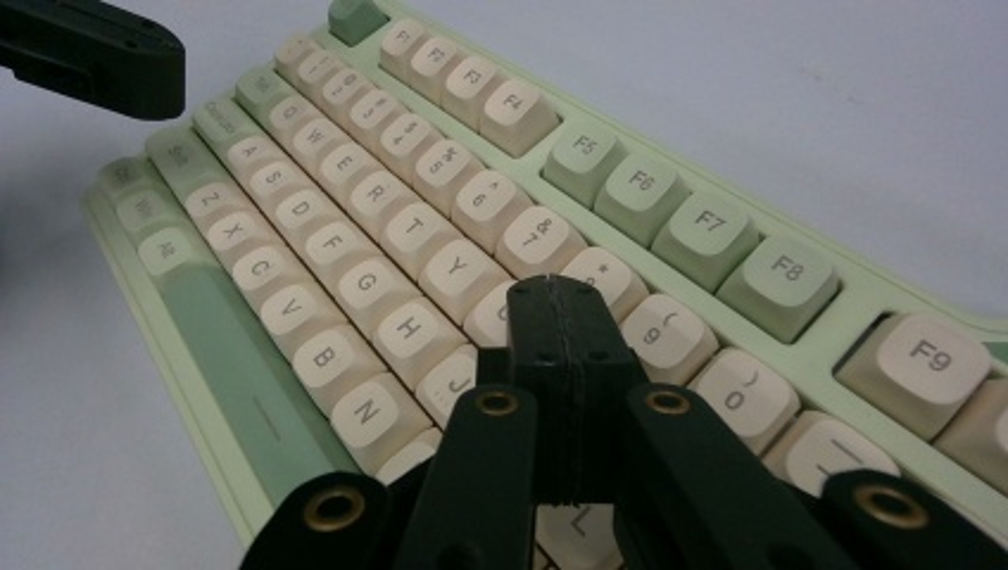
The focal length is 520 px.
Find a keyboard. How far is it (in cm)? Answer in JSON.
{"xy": [324, 222], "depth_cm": 14.7}
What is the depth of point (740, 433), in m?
0.095
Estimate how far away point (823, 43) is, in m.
0.197
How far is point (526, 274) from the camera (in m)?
0.126
